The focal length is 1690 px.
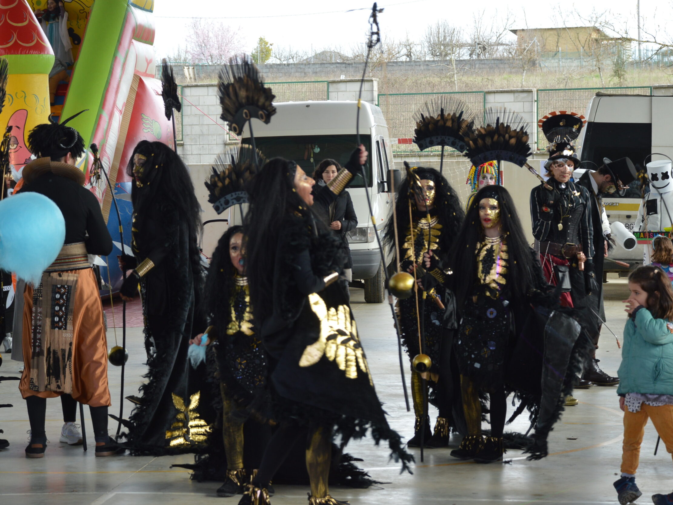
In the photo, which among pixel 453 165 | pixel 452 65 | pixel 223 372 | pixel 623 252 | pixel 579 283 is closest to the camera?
pixel 223 372

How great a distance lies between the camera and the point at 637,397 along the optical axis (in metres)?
8.01

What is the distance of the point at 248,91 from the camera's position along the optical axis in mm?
8666

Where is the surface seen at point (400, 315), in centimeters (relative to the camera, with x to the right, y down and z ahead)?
(40, 39, 1041)

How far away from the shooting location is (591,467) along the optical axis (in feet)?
30.3

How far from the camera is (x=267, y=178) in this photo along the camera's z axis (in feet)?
23.7

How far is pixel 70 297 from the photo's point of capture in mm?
9624

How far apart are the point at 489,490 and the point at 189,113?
29705 mm

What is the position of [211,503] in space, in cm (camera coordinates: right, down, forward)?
(-60, 120, 811)

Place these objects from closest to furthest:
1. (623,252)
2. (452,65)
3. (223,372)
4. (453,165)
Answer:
(223,372), (623,252), (453,165), (452,65)

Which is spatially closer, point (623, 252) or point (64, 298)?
point (64, 298)

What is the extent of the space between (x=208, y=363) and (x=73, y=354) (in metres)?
1.00

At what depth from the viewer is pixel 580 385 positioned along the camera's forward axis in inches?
530

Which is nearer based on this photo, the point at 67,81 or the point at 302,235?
the point at 302,235

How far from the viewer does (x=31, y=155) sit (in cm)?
1806

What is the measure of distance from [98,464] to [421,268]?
2.22m

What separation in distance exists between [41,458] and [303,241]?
3.54 m

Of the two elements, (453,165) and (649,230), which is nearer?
(649,230)

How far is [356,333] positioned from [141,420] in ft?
9.64

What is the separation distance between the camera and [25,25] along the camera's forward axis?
19672 millimetres

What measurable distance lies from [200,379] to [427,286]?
57.3 inches

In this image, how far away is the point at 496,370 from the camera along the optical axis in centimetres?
923

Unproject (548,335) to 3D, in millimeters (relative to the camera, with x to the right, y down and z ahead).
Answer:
(1144, 445, 9112)
